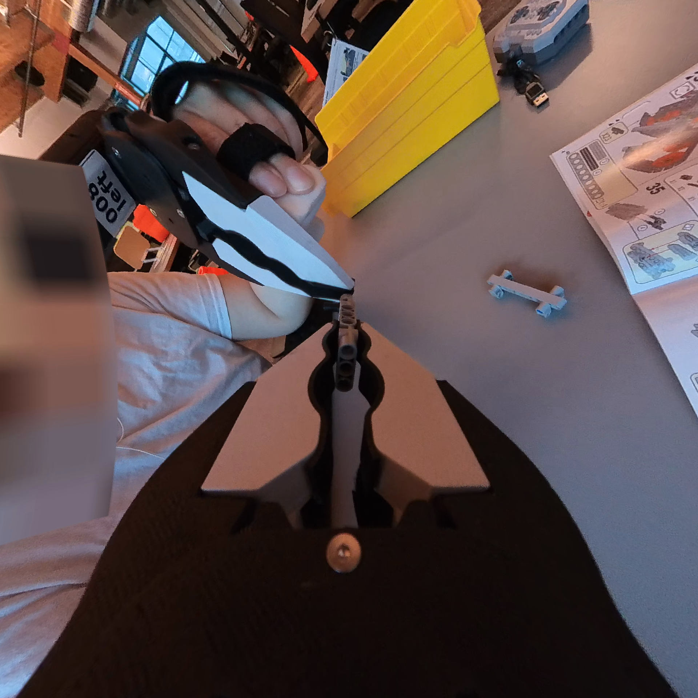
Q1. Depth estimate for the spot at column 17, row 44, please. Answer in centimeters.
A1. 431.0

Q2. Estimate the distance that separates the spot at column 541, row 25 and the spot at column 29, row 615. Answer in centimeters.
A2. 74.9

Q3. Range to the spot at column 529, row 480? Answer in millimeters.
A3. 66

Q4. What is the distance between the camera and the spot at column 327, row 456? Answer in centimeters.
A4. 35.4

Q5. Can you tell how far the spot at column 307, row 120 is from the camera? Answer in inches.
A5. 80.3

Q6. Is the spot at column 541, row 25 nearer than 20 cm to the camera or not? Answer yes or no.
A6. No.

